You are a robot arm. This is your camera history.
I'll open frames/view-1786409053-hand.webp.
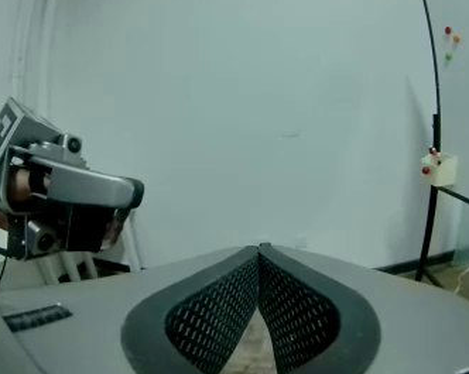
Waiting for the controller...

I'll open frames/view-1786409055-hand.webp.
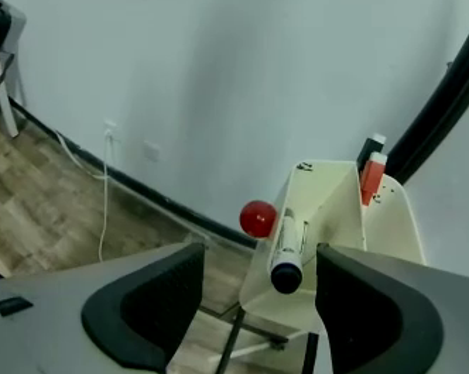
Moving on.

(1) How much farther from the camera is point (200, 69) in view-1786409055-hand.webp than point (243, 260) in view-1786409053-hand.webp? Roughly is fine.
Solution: 20 inches
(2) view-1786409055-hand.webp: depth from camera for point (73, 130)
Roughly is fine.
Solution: Approximately 43 inches
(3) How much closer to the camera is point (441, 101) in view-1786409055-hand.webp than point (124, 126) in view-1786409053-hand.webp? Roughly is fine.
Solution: 49 inches
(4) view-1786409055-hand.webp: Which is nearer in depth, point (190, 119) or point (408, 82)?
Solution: Point (408, 82)
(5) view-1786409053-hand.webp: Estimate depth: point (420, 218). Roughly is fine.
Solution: Approximately 46 inches
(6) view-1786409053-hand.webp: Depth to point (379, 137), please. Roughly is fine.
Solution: Approximately 42 inches
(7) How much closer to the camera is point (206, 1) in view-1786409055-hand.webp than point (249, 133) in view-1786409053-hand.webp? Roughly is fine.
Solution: 30 inches
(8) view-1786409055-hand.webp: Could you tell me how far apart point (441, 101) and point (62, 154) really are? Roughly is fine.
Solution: Approximately 65 inches
